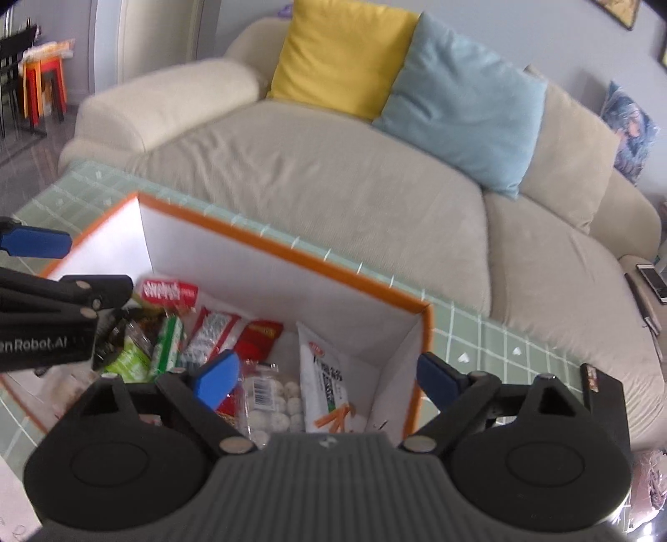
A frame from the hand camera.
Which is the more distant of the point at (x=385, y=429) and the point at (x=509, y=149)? The point at (x=509, y=149).
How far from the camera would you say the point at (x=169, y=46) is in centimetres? Approx. 174.0cm.
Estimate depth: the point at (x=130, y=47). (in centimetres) Approx. 137.9cm.
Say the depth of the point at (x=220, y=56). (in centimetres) Approx. 110.3cm.
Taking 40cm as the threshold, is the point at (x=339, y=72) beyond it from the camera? Yes.
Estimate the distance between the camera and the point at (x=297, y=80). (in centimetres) Approx. 79.4cm.
